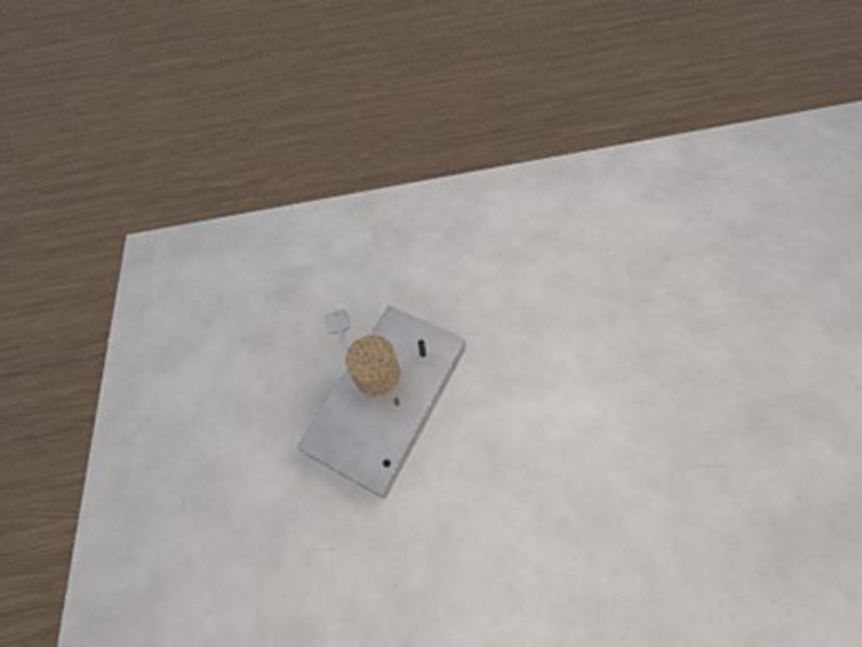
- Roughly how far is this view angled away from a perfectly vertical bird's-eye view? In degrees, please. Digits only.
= 28
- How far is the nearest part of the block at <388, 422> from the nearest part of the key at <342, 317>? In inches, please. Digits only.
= 1.0
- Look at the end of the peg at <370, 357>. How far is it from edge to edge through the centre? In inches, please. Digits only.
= 1.8
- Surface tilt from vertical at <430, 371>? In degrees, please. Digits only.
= 90
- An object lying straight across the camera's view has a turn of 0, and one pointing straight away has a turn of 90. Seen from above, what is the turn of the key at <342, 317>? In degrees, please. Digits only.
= 74
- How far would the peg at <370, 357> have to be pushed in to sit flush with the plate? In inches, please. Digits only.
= 1.6
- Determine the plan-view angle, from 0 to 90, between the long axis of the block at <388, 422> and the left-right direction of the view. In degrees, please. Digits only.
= 62
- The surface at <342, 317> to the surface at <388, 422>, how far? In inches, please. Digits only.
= 5.6
